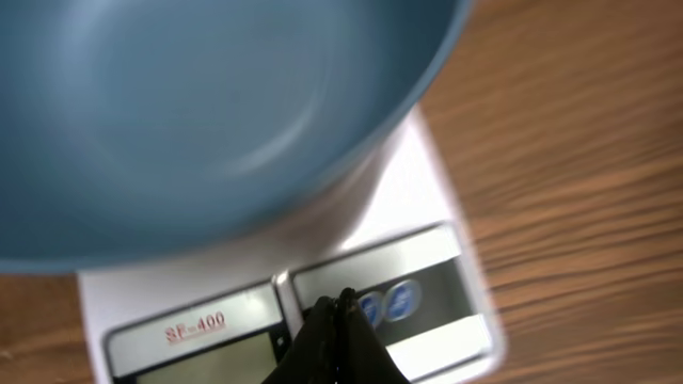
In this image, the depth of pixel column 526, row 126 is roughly 7.1in.
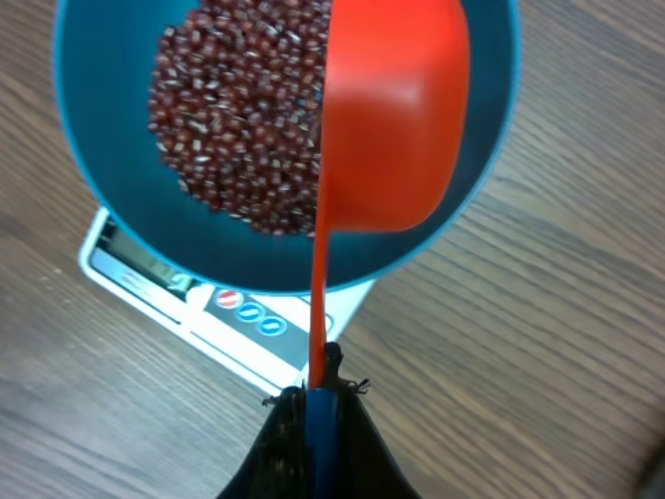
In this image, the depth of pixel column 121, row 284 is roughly 10.2in.
